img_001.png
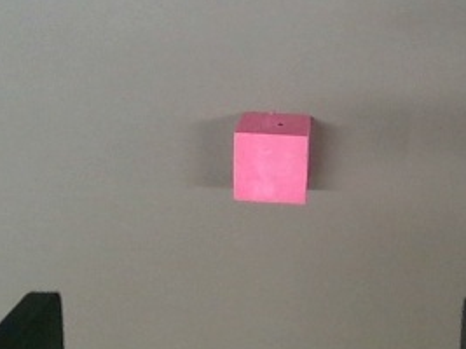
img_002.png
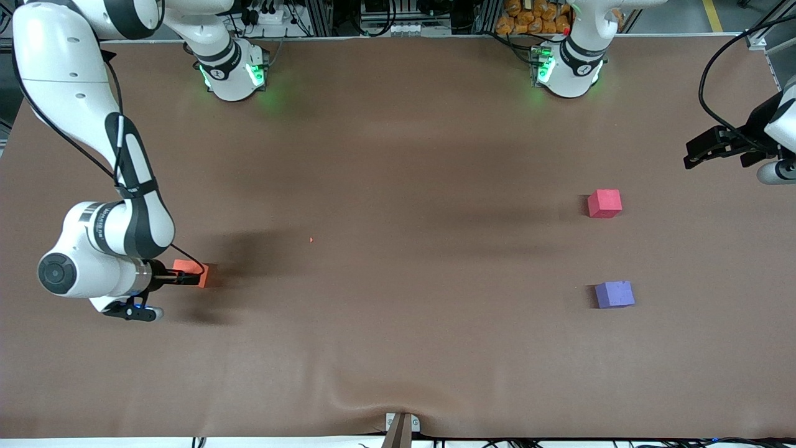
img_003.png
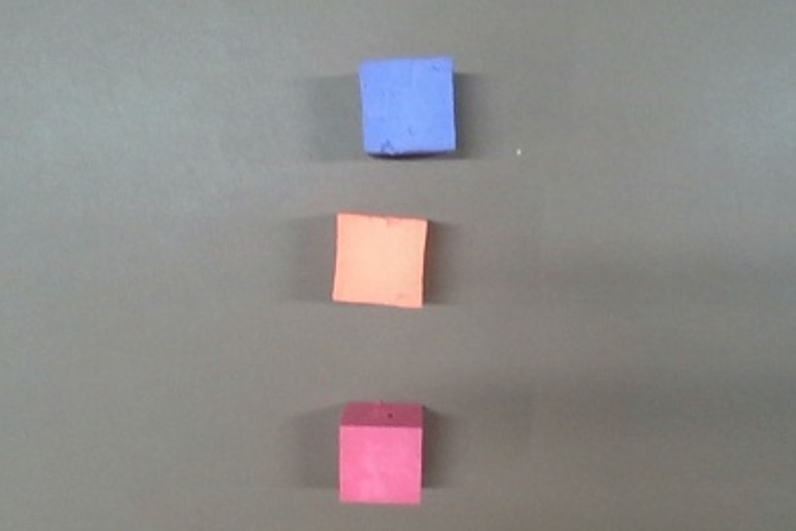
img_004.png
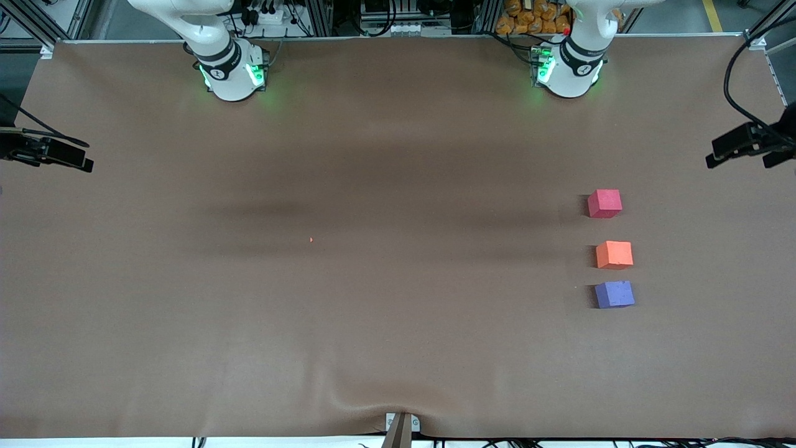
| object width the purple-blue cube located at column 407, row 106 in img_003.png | 6.2 centimetres |
